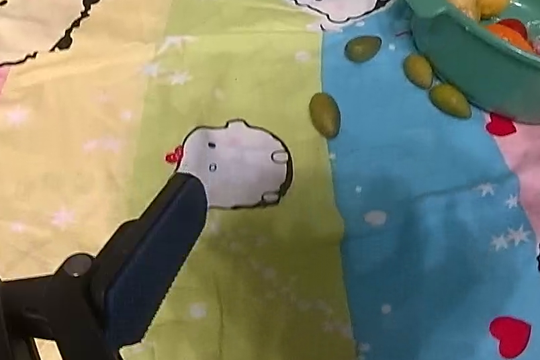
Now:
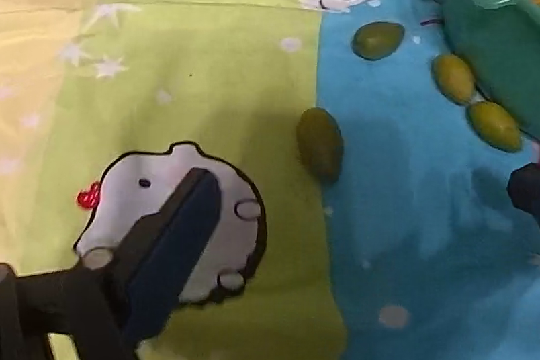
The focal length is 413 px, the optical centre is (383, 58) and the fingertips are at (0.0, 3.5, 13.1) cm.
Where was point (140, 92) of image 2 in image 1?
[203, 91]
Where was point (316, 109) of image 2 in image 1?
[321, 93]
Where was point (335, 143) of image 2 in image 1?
[334, 114]
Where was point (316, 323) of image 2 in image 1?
[325, 222]
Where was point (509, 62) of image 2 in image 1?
[458, 57]
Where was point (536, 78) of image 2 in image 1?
[479, 67]
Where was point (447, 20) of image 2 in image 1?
[414, 31]
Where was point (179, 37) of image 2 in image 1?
[225, 56]
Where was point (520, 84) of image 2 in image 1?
[468, 72]
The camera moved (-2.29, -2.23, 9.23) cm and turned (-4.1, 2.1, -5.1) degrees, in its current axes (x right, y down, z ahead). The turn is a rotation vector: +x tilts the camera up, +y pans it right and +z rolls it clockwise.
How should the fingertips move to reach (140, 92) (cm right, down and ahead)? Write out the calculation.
Match in image 1: (203, 91)
Lens distortion: too large to triangulate
Estimated depth ≈ 15.7 cm
Right of the camera ≈ -10.6 cm
Down from the camera ≈ 1.5 cm
From the fingertips = (right, down, depth) − fingertips = (-10.6, 1.5, 15.7) − (0.0, 3.5, 13.1) = (-10.6, -2.0, 2.6) cm
Would the fingertips close on that exact spot? no
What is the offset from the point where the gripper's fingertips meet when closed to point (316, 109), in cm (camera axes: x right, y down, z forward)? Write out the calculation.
Match in image 1: (321, 93)
Lens distortion: small
With the camera's turn undone = (321, 93) rotated by (4.1, -2.1, 5.1) degrees = (304, 57)
Parallax in y = 57 − 109 = -52 px
Pixels from centre = 57 − 58 = -1 px
Depth = (focal length × move down − pixels from centre × move ahead) / parallax = (413 × (-2.23) − (-1) × 9.23) / (-52) = (-920.99 − (-9.23)) / (-52) = -911.76 / (-52) = 17.5 cm
Right of the camera = (x − centre x) × depth / focal length = (316 − 383) × 17.5 / 413 = -2.8 cm
Down from the camera = (y − centre y) × depth / focal length = (109 − 58) × 17.5 / 413 = 2.2 cm
From the fingertips = (right, down, depth) − fingertips = (-2.8, 2.2, 17.5) − (0.0, 3.5, 13.1) = (-2.8, -1.3, 4.4) cm
Would the fingertips close on that exact spot? no
